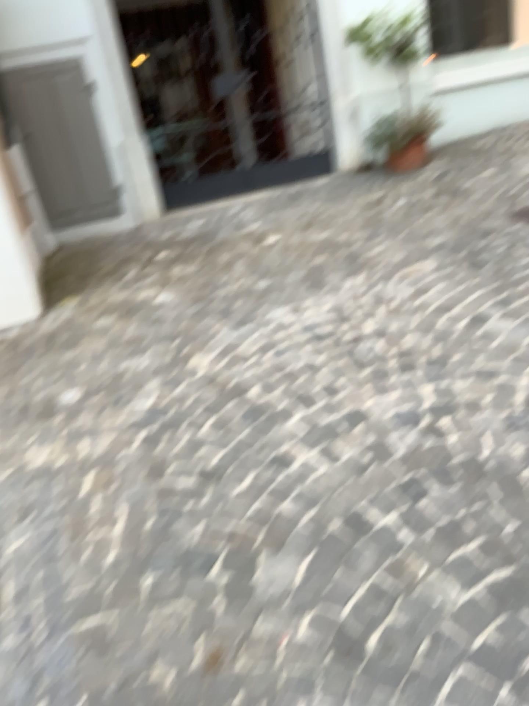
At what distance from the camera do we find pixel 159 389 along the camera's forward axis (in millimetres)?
2631

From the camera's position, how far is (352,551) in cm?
169

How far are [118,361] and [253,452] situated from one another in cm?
107

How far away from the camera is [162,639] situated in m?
1.52

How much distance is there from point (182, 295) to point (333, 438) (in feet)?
5.70

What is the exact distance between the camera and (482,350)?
8.12 feet

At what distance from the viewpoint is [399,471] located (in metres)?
1.95

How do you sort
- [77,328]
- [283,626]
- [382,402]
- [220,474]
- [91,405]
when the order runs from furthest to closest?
1. [77,328]
2. [91,405]
3. [382,402]
4. [220,474]
5. [283,626]

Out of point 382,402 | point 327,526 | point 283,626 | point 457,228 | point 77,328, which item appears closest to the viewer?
point 283,626

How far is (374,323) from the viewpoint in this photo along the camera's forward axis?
9.45 feet

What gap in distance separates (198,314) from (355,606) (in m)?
2.05

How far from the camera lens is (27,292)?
3.66 metres

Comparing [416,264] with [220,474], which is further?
[416,264]

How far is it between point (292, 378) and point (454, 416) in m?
0.72

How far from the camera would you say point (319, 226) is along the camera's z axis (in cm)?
448

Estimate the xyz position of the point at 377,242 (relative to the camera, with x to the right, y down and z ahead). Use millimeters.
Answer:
(753, -676, 3918)

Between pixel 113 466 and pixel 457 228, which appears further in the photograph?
pixel 457 228

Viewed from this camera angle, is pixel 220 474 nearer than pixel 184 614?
No

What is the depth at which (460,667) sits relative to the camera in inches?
52.6

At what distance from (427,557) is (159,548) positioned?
783 millimetres

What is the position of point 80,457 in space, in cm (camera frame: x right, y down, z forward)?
(-70, 43, 227)

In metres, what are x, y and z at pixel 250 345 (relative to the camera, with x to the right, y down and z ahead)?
(-0.06, 0.00, 2.88)

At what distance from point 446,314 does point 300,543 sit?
4.91 feet
